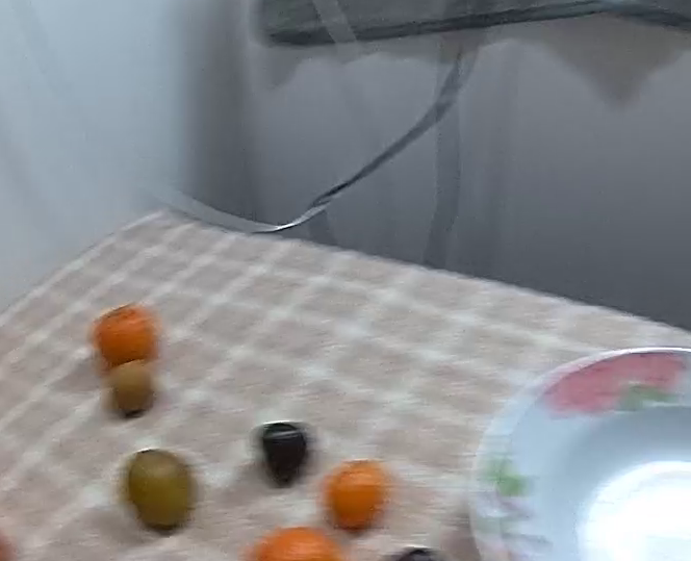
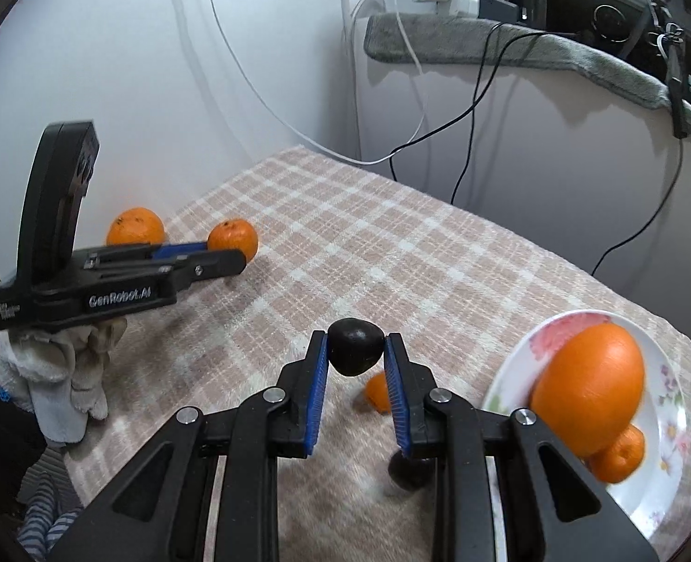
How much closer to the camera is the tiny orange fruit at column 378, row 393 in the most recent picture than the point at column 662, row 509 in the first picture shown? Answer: 7.7 centimetres.
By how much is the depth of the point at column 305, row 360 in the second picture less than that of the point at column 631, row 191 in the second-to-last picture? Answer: 36.9 centimetres.
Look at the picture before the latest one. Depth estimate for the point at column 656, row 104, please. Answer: About 42.4 centimetres.
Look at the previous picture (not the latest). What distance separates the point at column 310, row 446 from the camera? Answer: About 27.2 centimetres.
